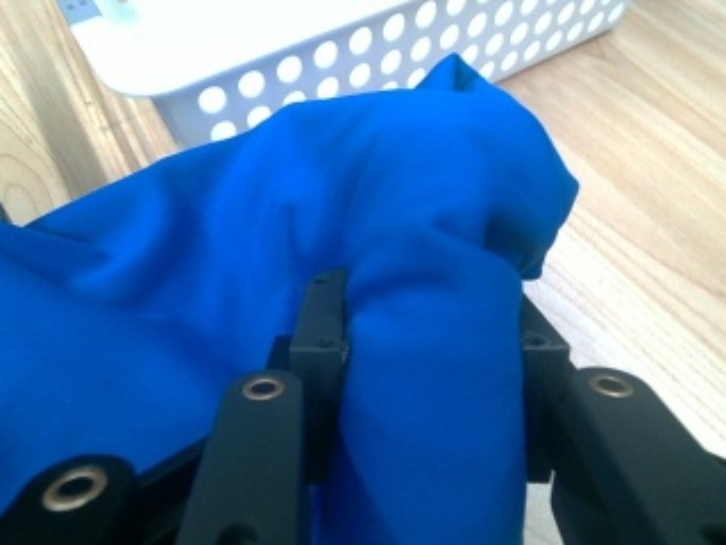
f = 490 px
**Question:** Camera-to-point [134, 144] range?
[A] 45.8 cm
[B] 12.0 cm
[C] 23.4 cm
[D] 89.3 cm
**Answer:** [C]

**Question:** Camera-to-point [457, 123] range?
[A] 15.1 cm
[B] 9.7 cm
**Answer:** [B]

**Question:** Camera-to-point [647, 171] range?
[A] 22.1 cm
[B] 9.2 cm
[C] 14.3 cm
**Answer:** [A]

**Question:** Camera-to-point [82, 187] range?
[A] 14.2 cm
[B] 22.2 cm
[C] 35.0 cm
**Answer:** [B]

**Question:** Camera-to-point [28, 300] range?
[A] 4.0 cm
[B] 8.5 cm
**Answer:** [B]

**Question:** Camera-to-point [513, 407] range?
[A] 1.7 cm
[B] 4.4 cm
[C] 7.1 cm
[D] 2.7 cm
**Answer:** [C]

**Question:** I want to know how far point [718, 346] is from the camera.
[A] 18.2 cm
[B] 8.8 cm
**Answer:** [A]

